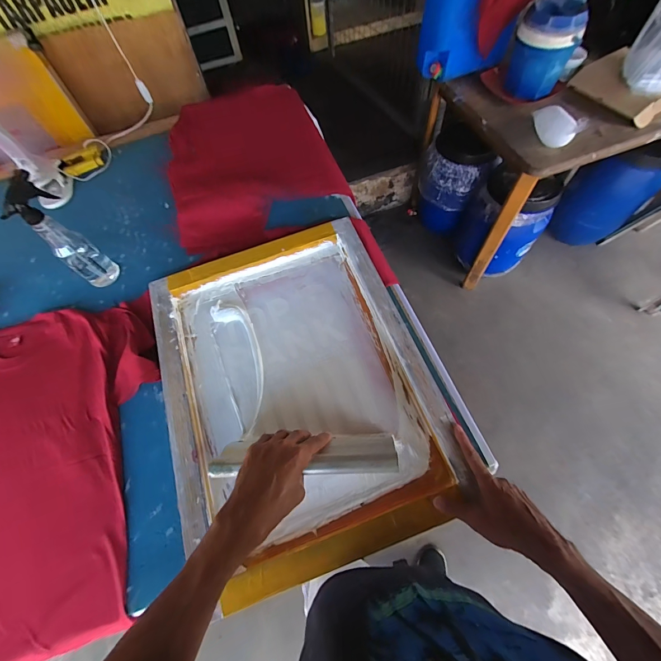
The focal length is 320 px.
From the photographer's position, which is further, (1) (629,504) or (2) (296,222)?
(1) (629,504)

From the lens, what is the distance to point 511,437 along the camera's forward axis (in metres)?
1.49

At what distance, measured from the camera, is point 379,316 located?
62.5cm

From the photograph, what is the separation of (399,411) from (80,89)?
1.31m

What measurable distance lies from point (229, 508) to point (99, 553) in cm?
33.3

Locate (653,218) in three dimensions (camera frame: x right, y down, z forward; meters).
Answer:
(1.595, -0.551, 1.601)

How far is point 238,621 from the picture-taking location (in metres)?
1.21

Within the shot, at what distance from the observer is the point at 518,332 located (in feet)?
5.27

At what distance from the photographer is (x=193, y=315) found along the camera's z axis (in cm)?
69.3

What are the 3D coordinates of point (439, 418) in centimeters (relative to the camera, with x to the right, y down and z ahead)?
(18.1, 14.6, 53.7)

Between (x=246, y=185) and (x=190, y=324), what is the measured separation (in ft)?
1.21

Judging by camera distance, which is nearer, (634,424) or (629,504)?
(629,504)

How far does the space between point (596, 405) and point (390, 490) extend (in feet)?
4.80

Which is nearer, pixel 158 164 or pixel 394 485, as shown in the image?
pixel 394 485

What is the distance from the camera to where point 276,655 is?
117.8cm

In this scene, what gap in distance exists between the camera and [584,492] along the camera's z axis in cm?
129.4

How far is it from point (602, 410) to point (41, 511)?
6.379 feet

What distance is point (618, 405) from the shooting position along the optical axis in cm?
146.8

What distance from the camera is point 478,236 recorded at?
57.75 inches

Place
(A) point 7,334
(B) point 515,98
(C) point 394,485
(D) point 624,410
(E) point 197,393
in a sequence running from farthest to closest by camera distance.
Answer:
(D) point 624,410 → (B) point 515,98 → (A) point 7,334 → (E) point 197,393 → (C) point 394,485

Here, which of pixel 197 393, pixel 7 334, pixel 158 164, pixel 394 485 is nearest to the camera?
pixel 394 485

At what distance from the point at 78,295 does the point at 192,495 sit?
0.55m

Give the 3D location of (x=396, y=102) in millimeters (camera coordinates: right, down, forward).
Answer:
(372, -1289, 1833)
